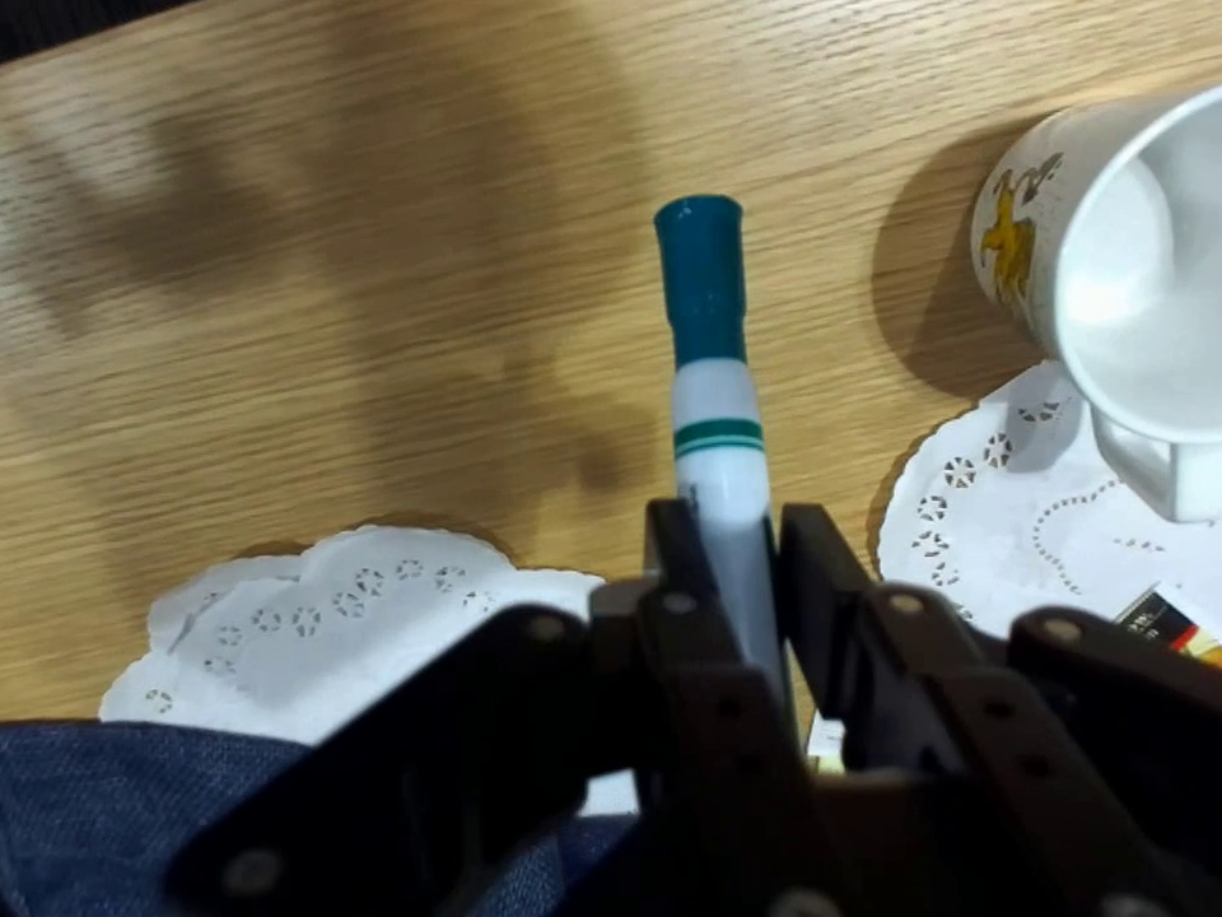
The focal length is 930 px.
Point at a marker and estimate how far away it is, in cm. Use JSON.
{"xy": [719, 434], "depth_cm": 17.7}
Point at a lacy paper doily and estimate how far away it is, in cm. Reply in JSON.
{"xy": [1015, 508], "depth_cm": 35.5}
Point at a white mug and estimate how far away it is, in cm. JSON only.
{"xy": [1181, 279], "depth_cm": 29.9}
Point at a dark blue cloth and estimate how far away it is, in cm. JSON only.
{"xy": [125, 815], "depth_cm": 42.0}
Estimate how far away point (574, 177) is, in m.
0.32
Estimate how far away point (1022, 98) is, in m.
0.30
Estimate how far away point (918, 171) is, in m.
0.31
